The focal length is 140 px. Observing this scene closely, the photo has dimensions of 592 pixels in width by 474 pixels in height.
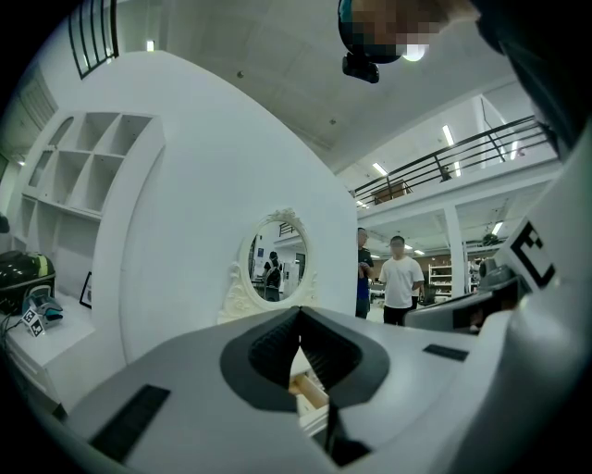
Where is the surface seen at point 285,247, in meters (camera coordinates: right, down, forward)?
(-0.074, 0.081, 0.966)

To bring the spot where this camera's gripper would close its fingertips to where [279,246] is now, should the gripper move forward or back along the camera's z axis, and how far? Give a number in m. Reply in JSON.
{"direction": "forward", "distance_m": 0.832}

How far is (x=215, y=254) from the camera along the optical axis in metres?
0.715

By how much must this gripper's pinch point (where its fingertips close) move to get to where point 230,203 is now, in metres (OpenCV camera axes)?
(-0.412, -0.258, 0.697)

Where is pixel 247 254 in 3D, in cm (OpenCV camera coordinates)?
(-28.0, 10.4, 77.8)

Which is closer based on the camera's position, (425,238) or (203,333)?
(203,333)

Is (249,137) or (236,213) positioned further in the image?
(249,137)

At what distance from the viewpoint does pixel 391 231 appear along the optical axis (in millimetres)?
3651

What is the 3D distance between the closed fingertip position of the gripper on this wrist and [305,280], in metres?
0.905

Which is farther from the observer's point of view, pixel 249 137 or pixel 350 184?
pixel 350 184

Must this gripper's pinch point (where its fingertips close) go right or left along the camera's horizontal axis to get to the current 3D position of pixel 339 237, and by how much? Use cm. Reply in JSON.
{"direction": "right", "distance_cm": 40.2}

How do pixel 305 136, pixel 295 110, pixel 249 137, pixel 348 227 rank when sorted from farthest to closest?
pixel 305 136, pixel 295 110, pixel 348 227, pixel 249 137

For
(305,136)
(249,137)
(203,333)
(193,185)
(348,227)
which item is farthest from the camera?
(305,136)

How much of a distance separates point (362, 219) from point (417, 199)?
149.0 cm

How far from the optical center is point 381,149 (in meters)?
3.898

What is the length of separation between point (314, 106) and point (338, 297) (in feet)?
16.570

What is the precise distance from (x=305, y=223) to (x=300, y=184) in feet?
1.121

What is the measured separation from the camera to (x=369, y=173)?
511.2 cm

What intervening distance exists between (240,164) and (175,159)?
0.436 m

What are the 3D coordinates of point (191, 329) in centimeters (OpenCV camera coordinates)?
(-55.3, 49.1, 55.0)

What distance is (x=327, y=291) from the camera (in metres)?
1.048

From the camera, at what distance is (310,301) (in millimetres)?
940

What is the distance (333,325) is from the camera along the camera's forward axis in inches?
3.04

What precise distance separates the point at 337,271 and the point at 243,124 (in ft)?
4.912

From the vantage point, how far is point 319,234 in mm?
1128

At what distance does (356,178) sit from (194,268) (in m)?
6.381

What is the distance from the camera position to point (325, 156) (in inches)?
209.77
